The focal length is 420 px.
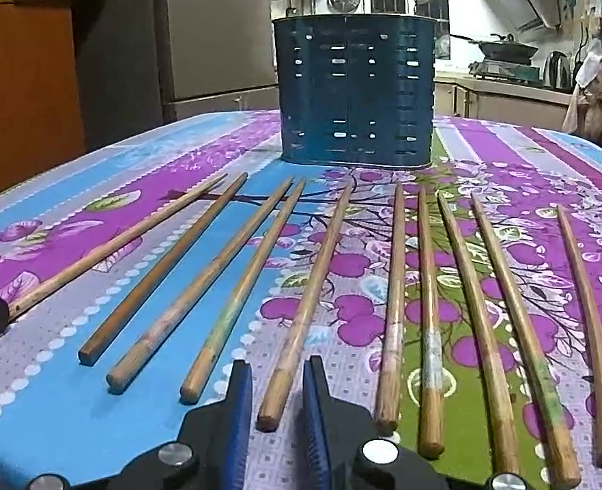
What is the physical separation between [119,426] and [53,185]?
1.215ft

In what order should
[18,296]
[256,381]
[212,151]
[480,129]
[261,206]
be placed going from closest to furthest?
1. [256,381]
2. [18,296]
3. [261,206]
4. [212,151]
5. [480,129]

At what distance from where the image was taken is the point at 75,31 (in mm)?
981

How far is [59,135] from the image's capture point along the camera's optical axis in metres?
0.91

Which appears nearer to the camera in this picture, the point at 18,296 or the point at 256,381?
the point at 256,381

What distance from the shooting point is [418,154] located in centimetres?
36.9

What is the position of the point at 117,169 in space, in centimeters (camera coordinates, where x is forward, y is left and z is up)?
(43.3, 20.4, 8.7)

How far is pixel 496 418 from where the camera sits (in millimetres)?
108

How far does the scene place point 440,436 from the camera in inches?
4.03

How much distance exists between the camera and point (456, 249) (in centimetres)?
21.1

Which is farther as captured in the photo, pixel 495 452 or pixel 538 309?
pixel 538 309

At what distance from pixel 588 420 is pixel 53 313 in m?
0.22

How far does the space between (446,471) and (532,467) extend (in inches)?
1.06

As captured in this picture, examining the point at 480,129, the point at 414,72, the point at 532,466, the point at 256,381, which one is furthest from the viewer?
the point at 480,129

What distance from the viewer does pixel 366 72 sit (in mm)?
341

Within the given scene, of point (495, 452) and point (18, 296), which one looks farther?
point (18, 296)

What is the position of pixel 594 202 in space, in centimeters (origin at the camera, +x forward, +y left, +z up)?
(30.3, -26.0, 4.2)

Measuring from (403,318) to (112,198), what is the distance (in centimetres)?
27.2

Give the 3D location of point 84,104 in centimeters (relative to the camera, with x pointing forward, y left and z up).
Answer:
(106.0, 62.1, 42.0)

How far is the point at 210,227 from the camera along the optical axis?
257 millimetres

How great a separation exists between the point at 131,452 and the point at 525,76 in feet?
7.85

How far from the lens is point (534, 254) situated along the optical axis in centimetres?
21.2

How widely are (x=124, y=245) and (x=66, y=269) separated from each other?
0.04 metres
